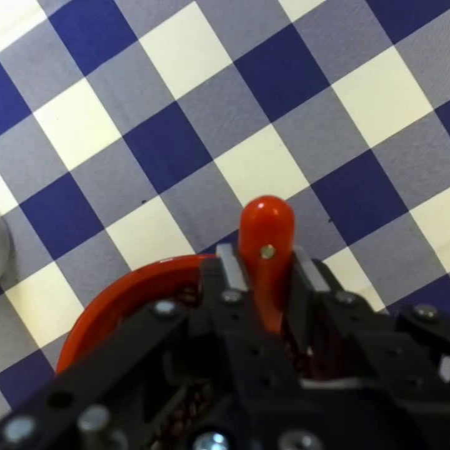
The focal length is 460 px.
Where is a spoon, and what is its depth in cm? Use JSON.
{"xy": [267, 228], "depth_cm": 15.3}
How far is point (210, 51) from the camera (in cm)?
27.4
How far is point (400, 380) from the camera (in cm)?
9.0
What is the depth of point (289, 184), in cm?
27.6
